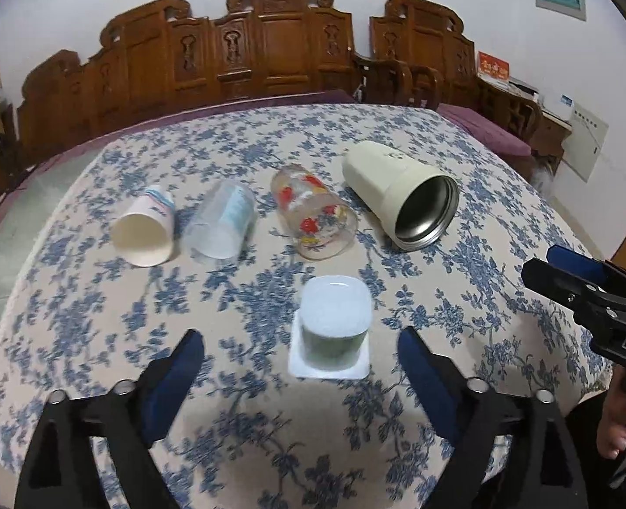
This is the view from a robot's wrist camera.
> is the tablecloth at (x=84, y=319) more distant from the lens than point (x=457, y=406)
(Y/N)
Y
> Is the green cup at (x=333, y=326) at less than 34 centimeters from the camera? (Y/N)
Y
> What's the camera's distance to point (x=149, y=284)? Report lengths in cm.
Roughly 24.5 centimeters.
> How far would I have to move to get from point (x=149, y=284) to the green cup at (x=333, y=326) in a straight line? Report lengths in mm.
That's roughly 205 millimeters.
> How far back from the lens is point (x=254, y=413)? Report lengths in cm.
The camera is 16.9 centimeters from point (x=254, y=413).
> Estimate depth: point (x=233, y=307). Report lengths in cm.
Roughly 23.1 centimeters from the viewpoint.
